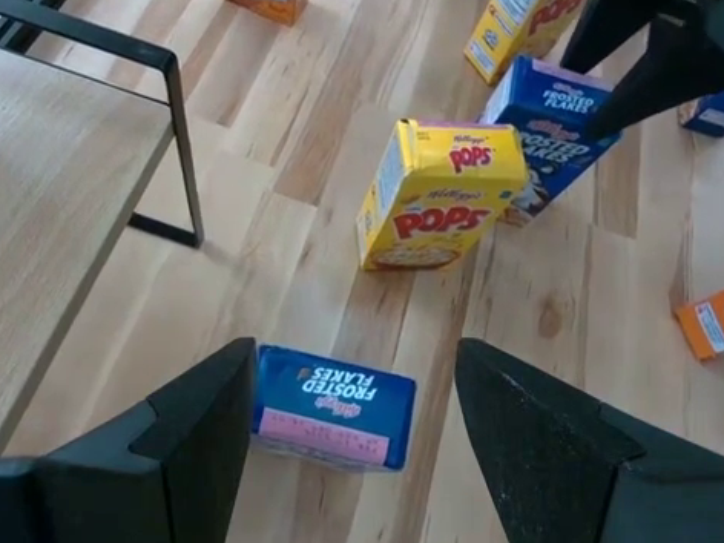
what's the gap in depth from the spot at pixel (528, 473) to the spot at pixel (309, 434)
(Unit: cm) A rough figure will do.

Behind the spot at pixel (528, 473), at a greater camera distance, sits the spot at pixel (309, 434), by 13 cm.

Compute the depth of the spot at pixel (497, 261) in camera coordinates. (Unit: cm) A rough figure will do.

Measured from the camera, the spot at pixel (497, 261) is 41 cm away.

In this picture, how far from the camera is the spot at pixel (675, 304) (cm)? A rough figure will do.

As far as I can tell, the spot at pixel (675, 304) is 43 cm from the camera.

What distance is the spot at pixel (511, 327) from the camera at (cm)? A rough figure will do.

Relative to the camera, the spot at pixel (511, 327) sits at a depth of 39 cm.

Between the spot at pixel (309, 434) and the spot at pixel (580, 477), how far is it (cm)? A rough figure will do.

Straight-line distance, the spot at pixel (580, 477) to the spot at pixel (309, 434): 15 cm.

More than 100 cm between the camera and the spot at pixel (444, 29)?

No

